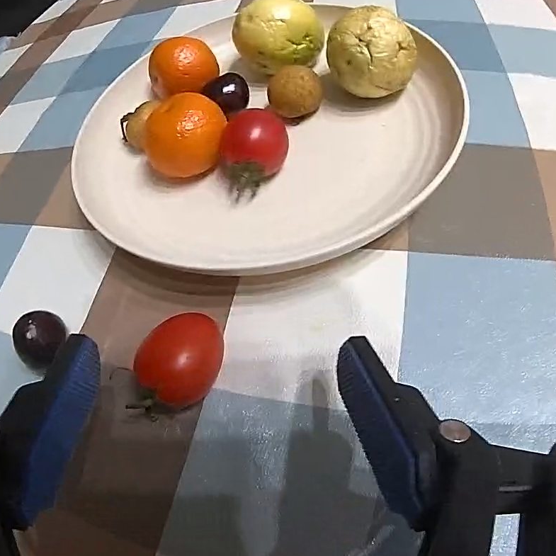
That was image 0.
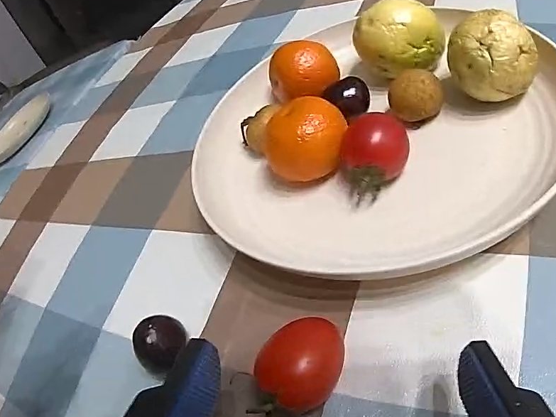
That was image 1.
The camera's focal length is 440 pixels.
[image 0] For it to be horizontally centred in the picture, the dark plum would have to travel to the right.
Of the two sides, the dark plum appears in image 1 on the left.
